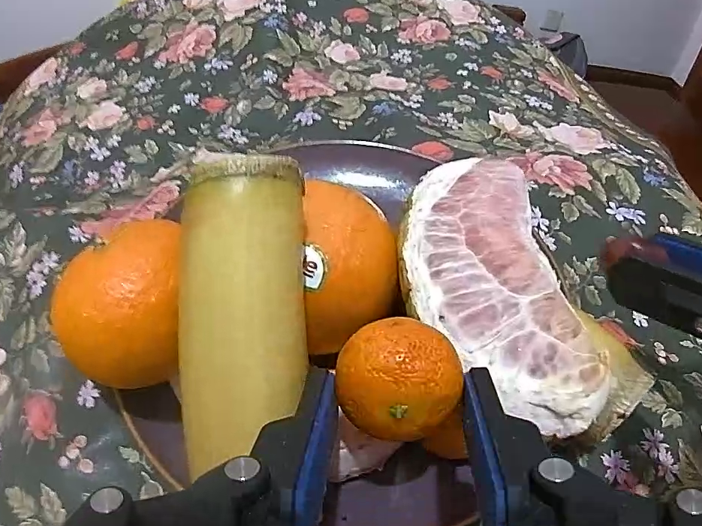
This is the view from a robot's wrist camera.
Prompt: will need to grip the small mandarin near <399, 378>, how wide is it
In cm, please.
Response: Best guess: 3.1 cm.

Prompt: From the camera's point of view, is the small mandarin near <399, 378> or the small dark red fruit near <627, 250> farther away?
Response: I think the small dark red fruit.

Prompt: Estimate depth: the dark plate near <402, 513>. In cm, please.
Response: It's about 13.8 cm away.

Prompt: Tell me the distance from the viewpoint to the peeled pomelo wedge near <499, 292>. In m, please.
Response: It's roughly 0.140 m from the lens.

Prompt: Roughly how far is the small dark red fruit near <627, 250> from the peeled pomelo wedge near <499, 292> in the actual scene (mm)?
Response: It's about 45 mm.

